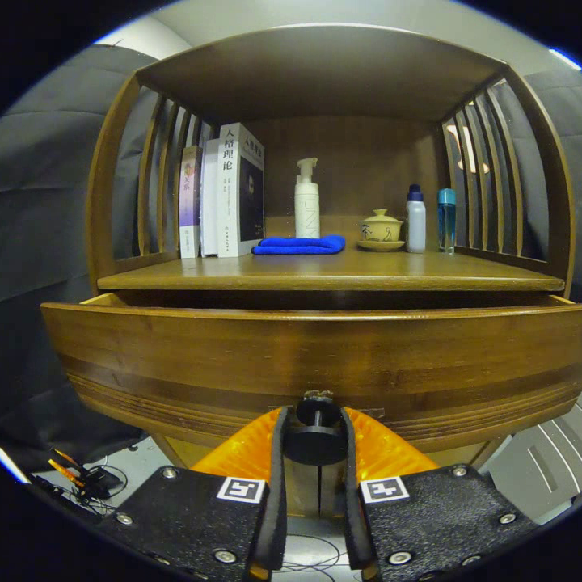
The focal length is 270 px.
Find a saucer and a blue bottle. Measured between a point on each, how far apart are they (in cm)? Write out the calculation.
Saucer: at (376, 245), depth ~ 42.7 cm
Blue bottle: at (448, 199), depth ~ 41.0 cm
Offset across the image ~ 18.0 cm
Depth offset = 42.7 - 41.0 = 1.7 cm
Distance = sqrt(offset across the image**2 + depth offset**2) = sqrt(18.0**2 + 1.7**2) = 18.1 cm
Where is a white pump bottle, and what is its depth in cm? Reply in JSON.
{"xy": [308, 200], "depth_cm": 42.5}
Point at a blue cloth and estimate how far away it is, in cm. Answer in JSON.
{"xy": [326, 245], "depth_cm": 39.6}
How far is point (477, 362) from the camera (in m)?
0.136
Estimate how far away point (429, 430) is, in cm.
15.0
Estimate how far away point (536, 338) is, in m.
0.129
